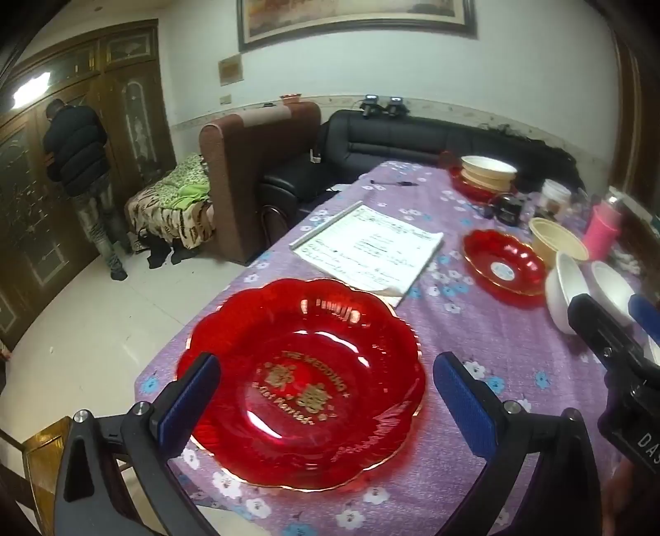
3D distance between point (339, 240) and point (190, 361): 27 cm
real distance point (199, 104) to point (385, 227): 283 cm
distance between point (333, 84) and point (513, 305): 193 cm
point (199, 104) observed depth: 202 cm
